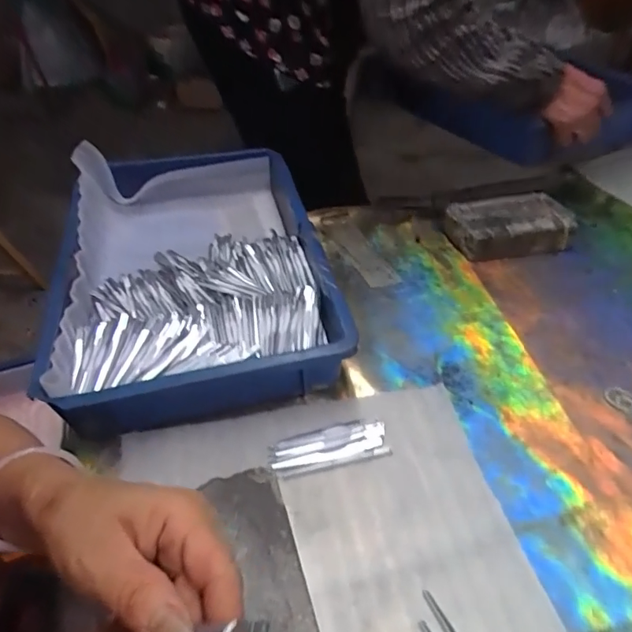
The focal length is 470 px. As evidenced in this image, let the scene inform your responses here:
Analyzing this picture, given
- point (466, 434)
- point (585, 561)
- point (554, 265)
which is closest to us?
point (585, 561)

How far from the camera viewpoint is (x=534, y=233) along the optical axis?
0.630 m

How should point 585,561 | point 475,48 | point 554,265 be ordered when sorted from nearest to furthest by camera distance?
point 585,561 < point 475,48 < point 554,265

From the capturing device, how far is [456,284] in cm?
61.2

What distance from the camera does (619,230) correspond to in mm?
708

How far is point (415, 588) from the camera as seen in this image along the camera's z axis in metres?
0.354

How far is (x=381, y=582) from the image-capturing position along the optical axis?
357 mm

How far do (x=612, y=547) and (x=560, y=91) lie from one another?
56.1 centimetres

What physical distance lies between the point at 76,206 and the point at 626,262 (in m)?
0.724

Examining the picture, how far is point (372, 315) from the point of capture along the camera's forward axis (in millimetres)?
576

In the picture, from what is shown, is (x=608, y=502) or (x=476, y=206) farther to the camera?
(x=476, y=206)

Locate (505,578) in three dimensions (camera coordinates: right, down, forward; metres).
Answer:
(0.145, 0.201, 0.359)

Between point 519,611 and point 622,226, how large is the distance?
0.603 metres

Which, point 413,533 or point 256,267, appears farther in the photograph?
point 256,267

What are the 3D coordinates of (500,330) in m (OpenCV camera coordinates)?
(0.215, 0.017, 0.547)

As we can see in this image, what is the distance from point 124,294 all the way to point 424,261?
0.385 meters

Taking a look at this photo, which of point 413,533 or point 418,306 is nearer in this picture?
point 413,533

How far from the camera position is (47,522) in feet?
0.745

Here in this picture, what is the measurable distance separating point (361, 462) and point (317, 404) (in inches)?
3.05

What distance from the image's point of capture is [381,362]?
0.515 m

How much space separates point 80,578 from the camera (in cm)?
20.2

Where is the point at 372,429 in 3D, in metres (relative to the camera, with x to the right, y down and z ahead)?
(0.053, 0.106, 0.441)

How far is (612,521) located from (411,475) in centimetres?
16.5
